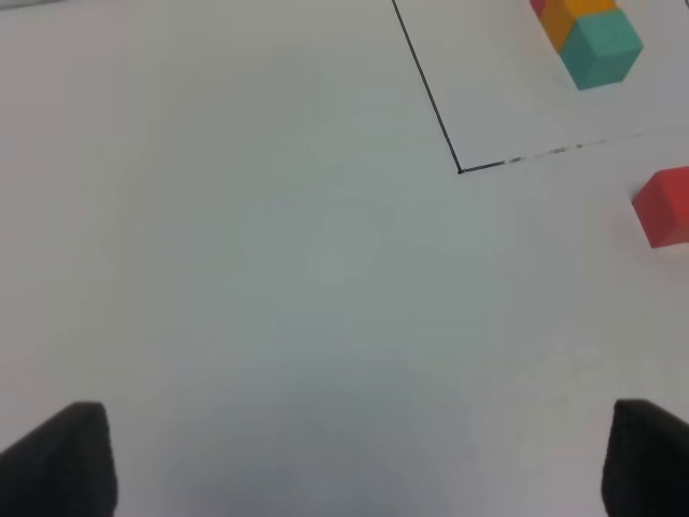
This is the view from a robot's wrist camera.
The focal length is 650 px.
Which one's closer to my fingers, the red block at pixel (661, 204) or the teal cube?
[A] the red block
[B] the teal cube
[A]
